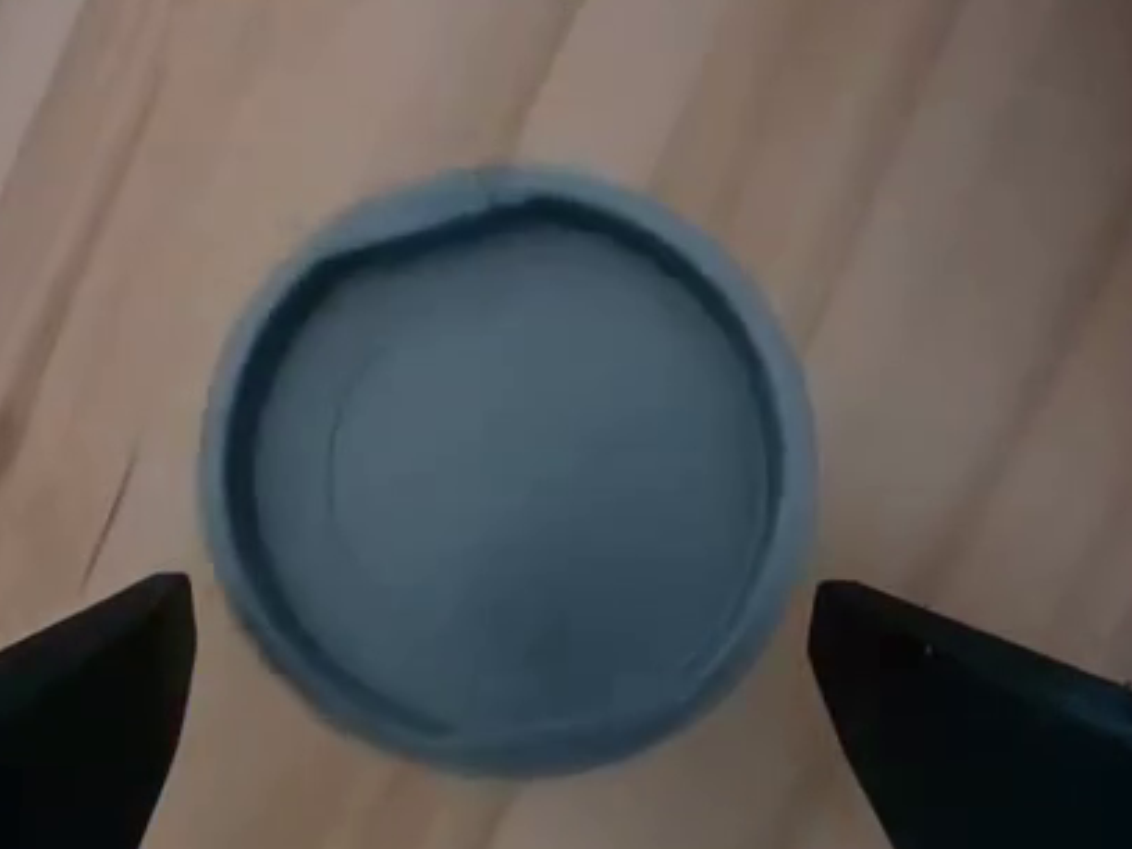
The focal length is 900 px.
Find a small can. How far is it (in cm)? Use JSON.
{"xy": [503, 464], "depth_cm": 9.8}
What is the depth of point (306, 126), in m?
0.16
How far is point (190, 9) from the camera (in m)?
0.17
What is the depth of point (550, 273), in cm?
9.7
